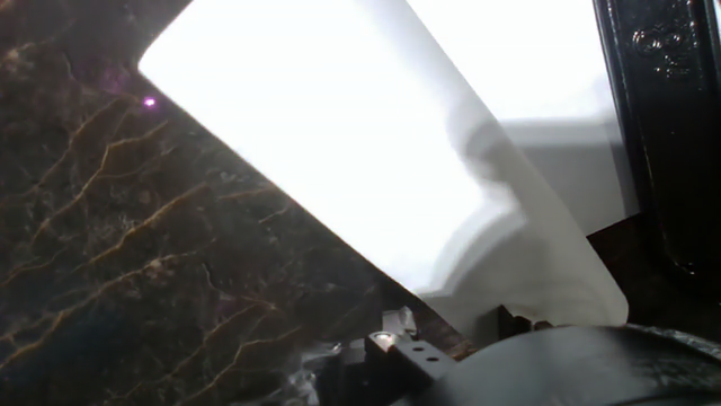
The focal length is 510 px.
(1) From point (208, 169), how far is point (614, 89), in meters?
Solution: They're about 0.226 m apart.
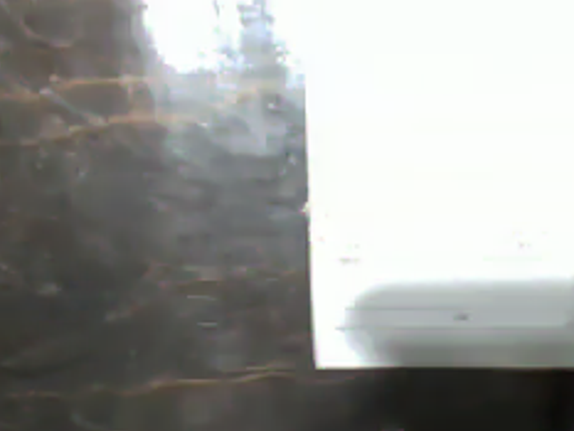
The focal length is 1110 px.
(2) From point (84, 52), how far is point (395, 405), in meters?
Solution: They're about 0.164 m apart.
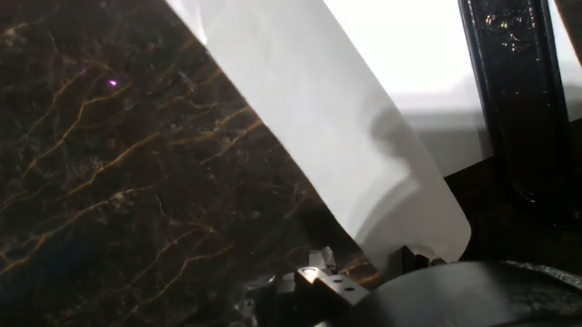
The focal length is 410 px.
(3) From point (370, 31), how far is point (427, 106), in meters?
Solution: They're about 0.064 m apart.
